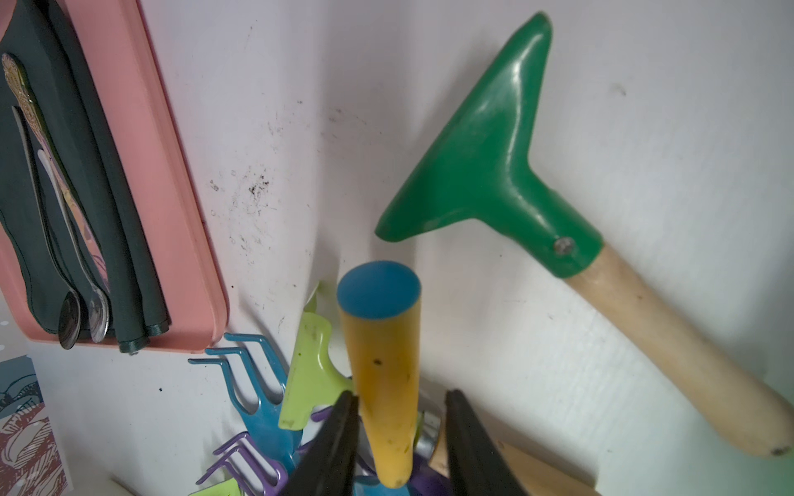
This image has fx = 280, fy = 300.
How would the gripper need to translate, in its own coordinates, for its tips to touch the pink tray at (x=106, y=21)? A rough figure will do. Spell it out.

nineteen centimetres to the left / thirteen centimetres up / fifteen centimetres forward

